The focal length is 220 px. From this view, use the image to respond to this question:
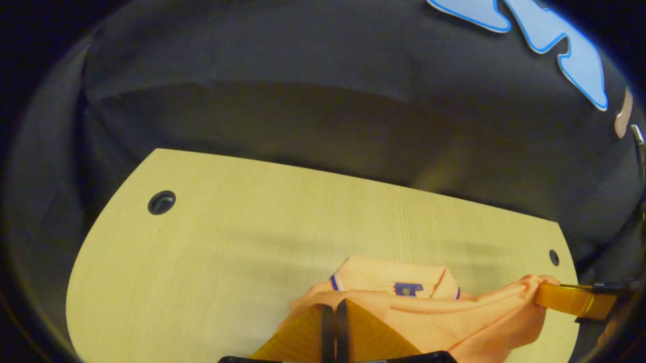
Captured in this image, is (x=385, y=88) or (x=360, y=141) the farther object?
(x=360, y=141)

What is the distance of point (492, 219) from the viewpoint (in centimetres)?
38.2

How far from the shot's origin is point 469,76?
0.24 metres

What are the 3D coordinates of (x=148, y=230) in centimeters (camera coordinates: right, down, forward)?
(-29.8, 8.4, 27.6)

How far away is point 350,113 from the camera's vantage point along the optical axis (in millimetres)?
334

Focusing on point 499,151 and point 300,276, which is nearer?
point 300,276

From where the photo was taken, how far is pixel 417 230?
13.60 inches

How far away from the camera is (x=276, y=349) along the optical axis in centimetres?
7.1

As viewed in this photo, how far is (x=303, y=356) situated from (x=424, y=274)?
0.883 feet

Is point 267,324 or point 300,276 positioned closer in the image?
point 267,324

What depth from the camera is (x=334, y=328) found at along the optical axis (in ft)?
0.30

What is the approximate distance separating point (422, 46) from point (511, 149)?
267mm

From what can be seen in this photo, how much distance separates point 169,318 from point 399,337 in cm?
28.6

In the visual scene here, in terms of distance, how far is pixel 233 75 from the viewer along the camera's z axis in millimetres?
306

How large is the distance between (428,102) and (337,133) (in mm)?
162

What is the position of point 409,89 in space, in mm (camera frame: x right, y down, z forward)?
(127, -161, 286)

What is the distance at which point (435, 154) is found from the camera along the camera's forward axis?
0.35 metres

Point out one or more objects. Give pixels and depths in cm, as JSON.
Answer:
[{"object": "collar", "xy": [399, 281], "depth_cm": 26.2}, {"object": "orange polo shirt", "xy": [443, 322], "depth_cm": 19.8}, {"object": "desk", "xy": [203, 253], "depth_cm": 26.9}]
